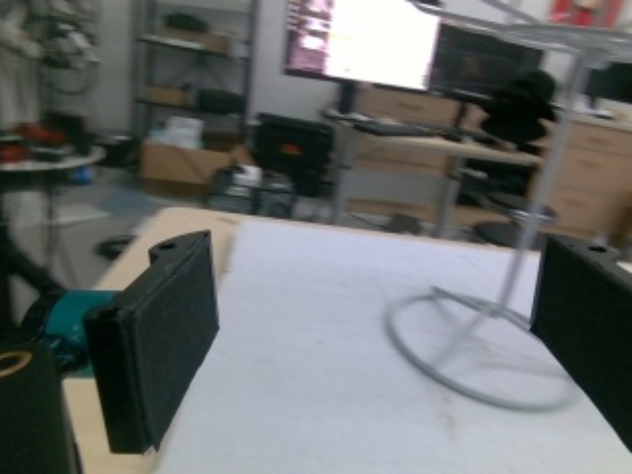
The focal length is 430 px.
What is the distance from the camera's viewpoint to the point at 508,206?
1.847m

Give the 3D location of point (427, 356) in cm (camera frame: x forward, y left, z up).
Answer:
(28.6, -7.6, -8.1)

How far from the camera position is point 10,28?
2160 mm

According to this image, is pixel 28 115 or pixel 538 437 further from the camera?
pixel 28 115

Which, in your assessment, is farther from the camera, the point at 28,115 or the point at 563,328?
the point at 28,115

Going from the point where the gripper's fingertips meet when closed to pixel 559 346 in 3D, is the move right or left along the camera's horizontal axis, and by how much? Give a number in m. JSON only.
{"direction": "right", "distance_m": 0.039}

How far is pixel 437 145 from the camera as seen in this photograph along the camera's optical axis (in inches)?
63.56

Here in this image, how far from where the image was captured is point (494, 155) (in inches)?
67.55

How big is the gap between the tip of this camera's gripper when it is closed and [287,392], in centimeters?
15.1

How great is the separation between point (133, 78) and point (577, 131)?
306.8 centimetres

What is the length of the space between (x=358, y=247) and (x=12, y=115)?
2.732 m

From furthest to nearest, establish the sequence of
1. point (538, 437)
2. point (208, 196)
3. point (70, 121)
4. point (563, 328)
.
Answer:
point (70, 121) > point (208, 196) > point (538, 437) > point (563, 328)

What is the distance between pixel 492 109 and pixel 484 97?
9.5 cm

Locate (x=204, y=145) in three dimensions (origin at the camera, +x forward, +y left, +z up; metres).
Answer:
(2.805, 0.718, 0.594)

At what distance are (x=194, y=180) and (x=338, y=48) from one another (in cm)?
125.9

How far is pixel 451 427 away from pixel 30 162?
268.3 centimetres

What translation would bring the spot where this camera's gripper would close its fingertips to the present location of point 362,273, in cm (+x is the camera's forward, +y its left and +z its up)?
(28.5, -2.9, -2.7)

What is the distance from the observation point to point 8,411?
0.052 meters

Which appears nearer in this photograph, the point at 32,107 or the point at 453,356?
the point at 453,356

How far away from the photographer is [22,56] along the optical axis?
229.0 centimetres

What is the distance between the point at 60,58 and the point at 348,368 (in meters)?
2.958

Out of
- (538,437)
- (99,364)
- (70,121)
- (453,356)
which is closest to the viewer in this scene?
(99,364)

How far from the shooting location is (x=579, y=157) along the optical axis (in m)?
2.874

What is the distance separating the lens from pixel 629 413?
71 millimetres

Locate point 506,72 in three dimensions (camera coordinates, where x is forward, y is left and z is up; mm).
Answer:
(1949, -888, 768)

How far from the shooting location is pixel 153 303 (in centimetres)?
7.2

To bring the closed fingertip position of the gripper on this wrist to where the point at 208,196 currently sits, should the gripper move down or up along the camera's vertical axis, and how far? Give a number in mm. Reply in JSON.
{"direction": "up", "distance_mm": 152}
